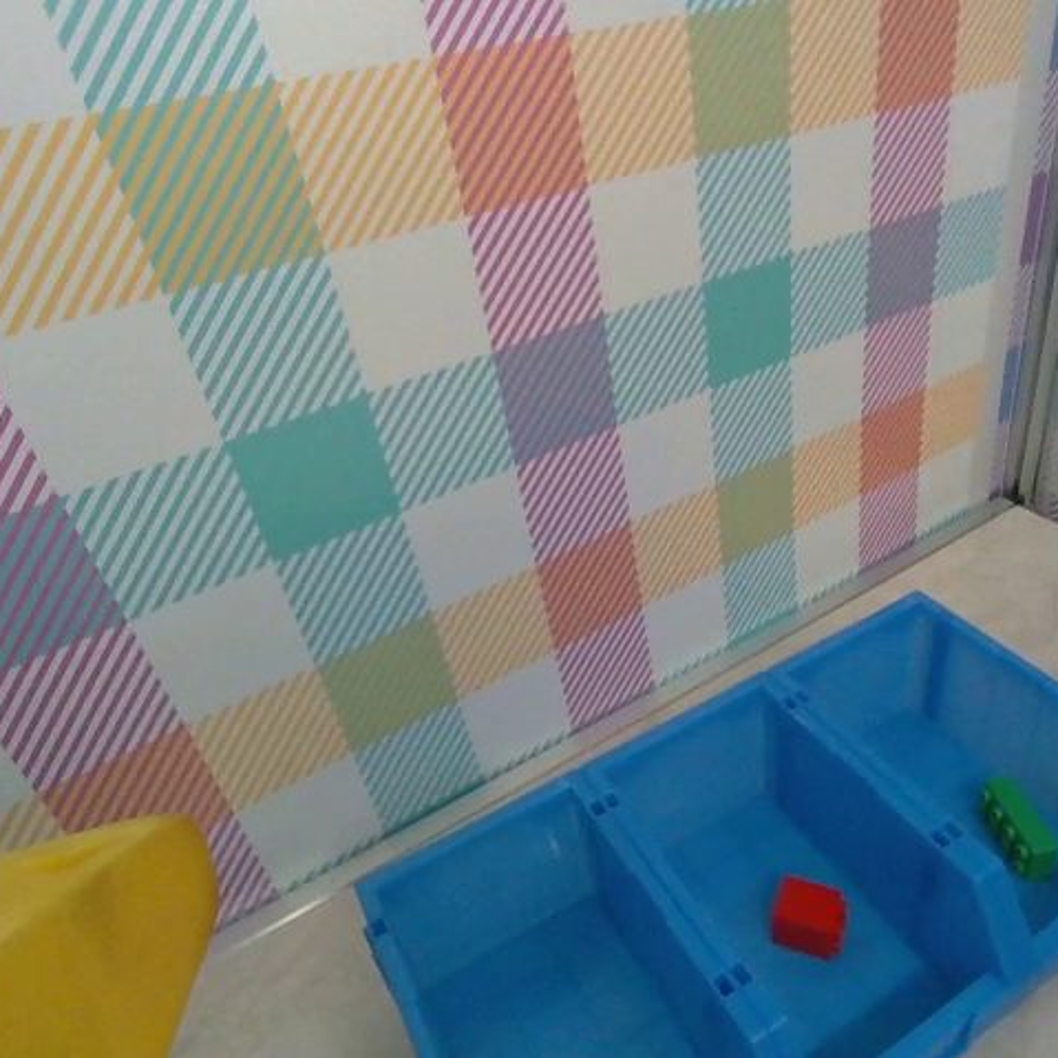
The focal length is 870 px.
Determine the physical width of the red lego at pixel [809, 911]. Use centimeters. Round it. Tell me briefly.
Answer:
About 5 centimetres across.
Guess how far the red lego at pixel [809, 911] is from the lens. Use centimeters. Round it. Answer in a sentence.
Answer:
I'd say 55 centimetres.
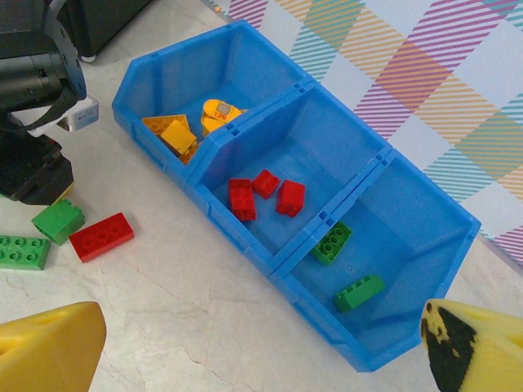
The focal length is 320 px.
Guess how far the green four-stud plastic brick at pixel [325, 251] is from the lens. Use centimeters. Round it. Answer in a sentence.
Answer:
I'd say 44 centimetres.
